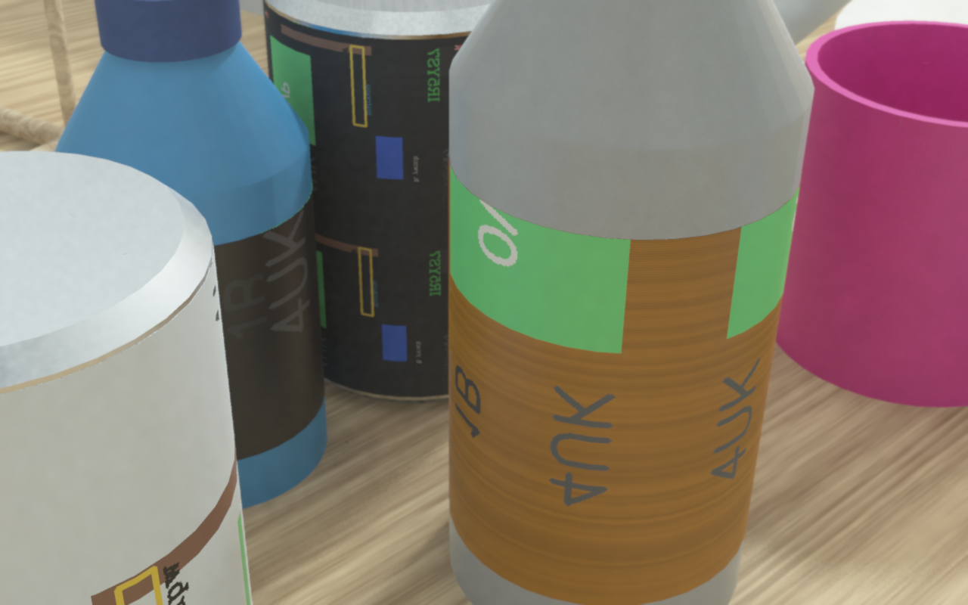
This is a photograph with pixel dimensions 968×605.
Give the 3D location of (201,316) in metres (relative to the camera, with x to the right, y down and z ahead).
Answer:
(-0.044, 0.002, 0.203)

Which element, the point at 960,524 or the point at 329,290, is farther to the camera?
the point at 329,290

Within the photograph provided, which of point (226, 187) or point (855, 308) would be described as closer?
point (226, 187)

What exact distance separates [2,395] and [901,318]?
24.3 cm

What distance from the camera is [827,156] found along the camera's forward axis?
1.118 feet

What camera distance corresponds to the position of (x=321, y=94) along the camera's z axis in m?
0.309

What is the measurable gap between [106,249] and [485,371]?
3.21 inches

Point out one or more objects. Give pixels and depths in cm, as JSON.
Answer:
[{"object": "mug", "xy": [884, 215], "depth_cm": 33.3}]

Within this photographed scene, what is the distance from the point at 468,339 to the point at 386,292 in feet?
0.261

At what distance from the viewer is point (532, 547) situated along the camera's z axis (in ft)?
0.872

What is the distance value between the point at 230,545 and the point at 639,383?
0.079m

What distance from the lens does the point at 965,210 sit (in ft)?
1.064

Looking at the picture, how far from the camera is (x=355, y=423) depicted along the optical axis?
346mm

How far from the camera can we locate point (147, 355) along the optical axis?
19.0 cm

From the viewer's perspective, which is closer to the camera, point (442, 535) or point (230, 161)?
point (230, 161)

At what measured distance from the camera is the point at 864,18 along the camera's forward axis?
580mm

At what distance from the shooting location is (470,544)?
282mm

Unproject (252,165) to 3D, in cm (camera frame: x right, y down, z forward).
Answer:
(-4.9, -2.9, 27.6)
